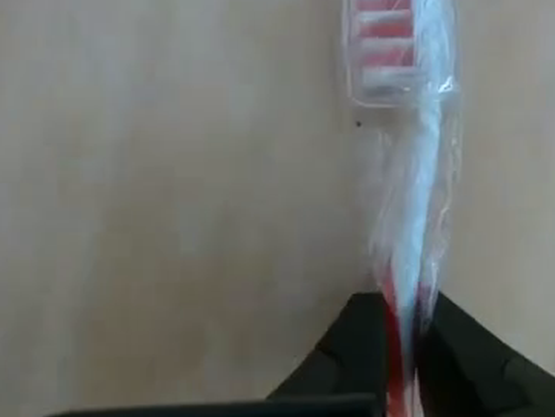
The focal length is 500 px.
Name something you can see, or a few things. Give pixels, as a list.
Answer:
- clear-wrapped toothbrush [402,120]

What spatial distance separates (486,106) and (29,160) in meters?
0.095

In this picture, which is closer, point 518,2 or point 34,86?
point 34,86

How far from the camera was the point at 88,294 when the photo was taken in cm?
9.5

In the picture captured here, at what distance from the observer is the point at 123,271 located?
9.7 cm

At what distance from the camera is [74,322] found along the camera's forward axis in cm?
9.5

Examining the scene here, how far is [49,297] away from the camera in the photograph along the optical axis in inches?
3.70

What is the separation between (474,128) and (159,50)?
7.0 cm

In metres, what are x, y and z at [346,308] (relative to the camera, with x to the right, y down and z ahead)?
(0.014, 0.019, 0.095)

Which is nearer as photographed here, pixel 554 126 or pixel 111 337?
pixel 111 337

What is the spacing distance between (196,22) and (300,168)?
34mm

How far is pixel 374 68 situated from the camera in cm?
10.6

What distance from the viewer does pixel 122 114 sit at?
9.6cm

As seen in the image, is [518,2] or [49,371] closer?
[49,371]

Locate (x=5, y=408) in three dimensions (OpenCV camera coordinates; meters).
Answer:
(-0.046, 0.035, 0.093)

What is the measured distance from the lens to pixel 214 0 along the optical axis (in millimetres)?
99

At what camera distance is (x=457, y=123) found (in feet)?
0.364

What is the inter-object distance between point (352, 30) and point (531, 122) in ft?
0.166
